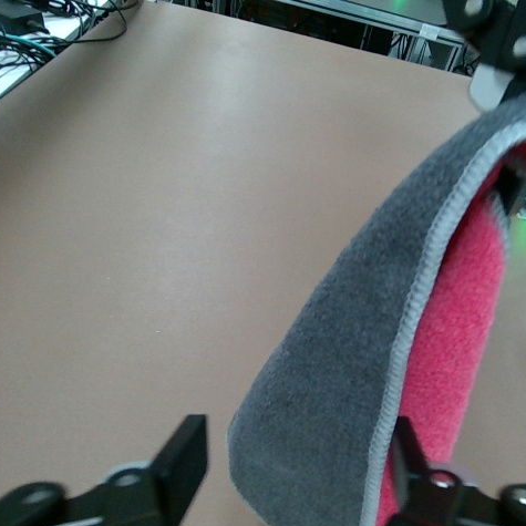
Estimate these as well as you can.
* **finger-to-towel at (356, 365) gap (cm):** 3.9
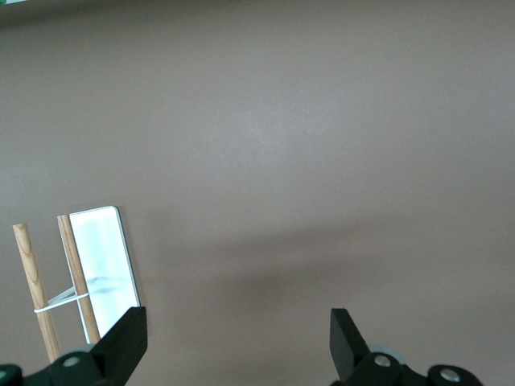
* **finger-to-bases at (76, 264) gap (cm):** 37.5
